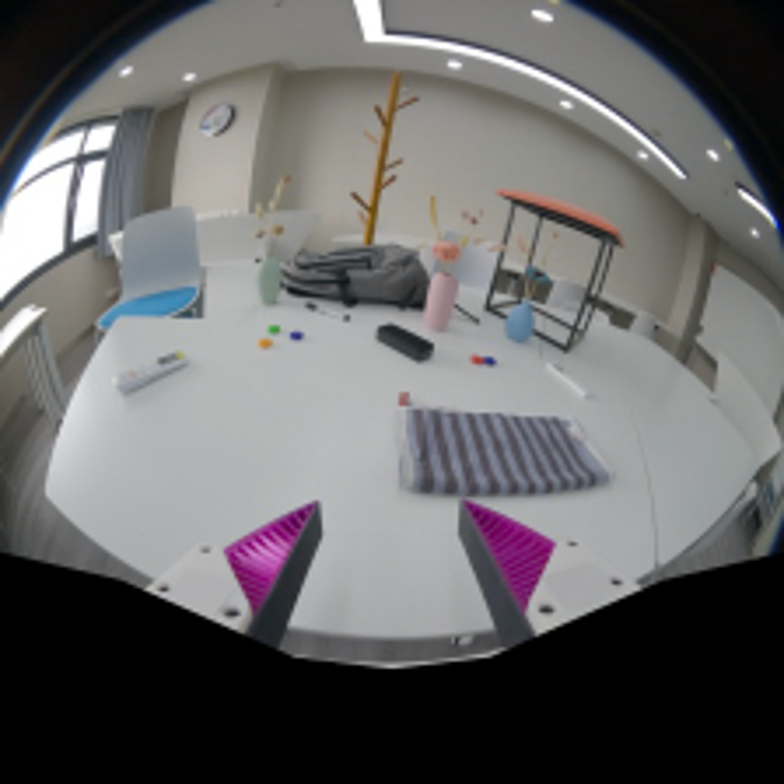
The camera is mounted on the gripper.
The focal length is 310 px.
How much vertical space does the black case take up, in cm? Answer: 3.5 centimeters
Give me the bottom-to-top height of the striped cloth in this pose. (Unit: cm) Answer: 2.0 centimeters
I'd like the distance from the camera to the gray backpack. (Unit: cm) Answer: 84.8 centimeters
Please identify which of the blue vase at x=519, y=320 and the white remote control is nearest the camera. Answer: the white remote control
